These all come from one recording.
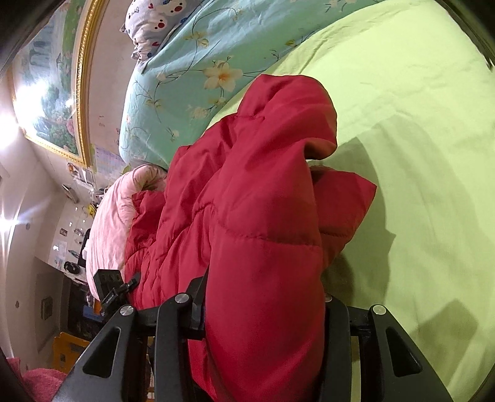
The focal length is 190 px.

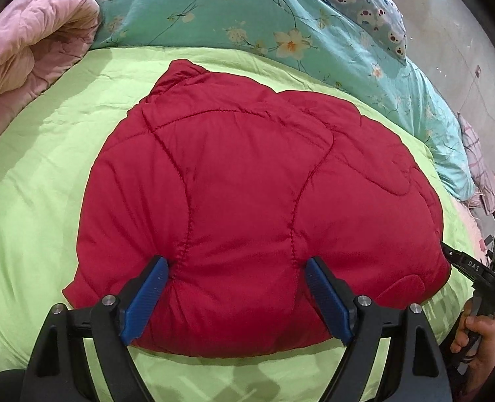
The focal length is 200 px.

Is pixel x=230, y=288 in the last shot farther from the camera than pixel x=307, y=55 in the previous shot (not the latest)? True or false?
false
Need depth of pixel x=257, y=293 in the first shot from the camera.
roughly 64 mm
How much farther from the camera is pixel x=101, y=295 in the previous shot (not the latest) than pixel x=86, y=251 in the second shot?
188 mm
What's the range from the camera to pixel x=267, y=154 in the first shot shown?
roughly 101 mm
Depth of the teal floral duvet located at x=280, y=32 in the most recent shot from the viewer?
roughly 390 mm
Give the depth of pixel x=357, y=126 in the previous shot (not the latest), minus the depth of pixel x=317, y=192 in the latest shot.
66 mm
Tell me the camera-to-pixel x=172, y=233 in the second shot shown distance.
roughly 107 mm
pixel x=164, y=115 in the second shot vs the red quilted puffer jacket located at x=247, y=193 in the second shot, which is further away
pixel x=164, y=115 in the second shot
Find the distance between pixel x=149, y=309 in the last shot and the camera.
roughly 75 mm
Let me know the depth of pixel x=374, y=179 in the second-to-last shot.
roughly 158 mm
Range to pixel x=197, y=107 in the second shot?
roughly 158 mm
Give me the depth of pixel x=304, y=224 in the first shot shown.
roughly 76 mm
